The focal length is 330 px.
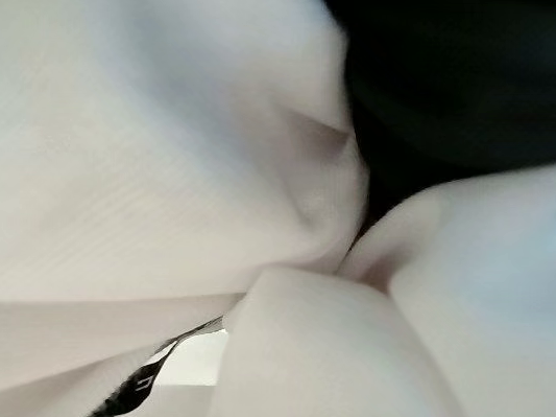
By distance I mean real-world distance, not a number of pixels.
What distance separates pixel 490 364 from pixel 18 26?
0.10m

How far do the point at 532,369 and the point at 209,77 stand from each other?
0.08 meters

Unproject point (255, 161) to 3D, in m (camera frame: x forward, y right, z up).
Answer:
(0.069, -0.005, 0.010)

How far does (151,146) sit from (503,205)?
0.225 feet

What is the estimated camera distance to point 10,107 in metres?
0.06

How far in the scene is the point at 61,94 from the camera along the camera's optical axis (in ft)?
0.20

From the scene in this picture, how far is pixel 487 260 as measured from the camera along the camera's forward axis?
0.209 ft

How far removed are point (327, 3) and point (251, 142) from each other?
0.03m

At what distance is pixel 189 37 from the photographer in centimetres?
6.3

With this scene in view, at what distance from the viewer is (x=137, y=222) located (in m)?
0.07

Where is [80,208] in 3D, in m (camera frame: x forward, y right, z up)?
(0.064, -0.037, 0.000)

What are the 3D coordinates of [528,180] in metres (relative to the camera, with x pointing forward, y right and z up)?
(0.063, 0.049, 0.006)

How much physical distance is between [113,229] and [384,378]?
0.06 metres

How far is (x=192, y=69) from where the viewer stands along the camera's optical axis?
64mm

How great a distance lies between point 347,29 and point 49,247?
0.07 meters

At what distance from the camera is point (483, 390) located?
6.3 cm

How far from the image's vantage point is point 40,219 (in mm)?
63

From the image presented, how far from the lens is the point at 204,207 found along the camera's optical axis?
0.213 ft
